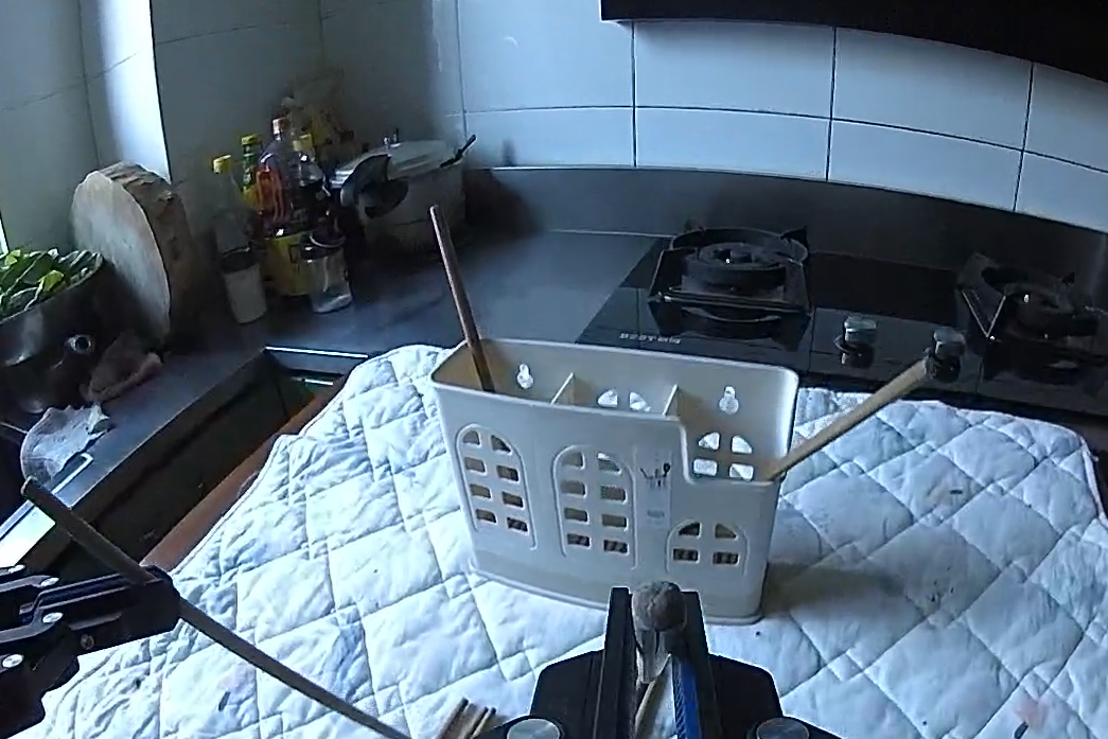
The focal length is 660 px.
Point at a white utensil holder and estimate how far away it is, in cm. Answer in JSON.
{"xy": [610, 461], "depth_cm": 33.3}
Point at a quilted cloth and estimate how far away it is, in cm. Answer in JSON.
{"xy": [913, 596], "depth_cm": 39.4}
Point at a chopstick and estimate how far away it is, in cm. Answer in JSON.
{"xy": [658, 612], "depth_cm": 11.4}
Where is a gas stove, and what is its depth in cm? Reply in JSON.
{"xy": [859, 319], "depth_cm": 72.7}
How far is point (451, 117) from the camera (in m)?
1.079
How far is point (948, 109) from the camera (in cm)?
86.1
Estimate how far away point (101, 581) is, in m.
0.159
